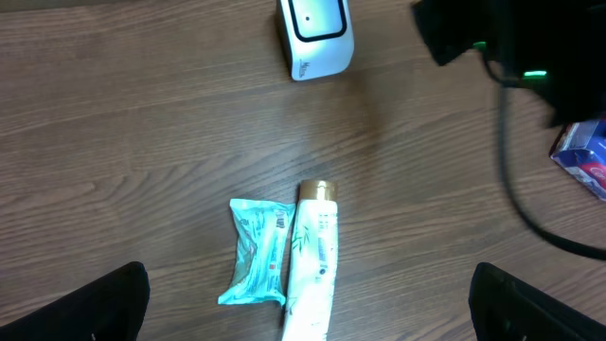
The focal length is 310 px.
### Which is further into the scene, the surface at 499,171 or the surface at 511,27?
the surface at 499,171

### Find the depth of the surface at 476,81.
approximately 0.504 m

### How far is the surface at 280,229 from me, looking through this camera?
approximately 0.381 m

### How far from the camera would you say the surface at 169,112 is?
approximately 0.420 m

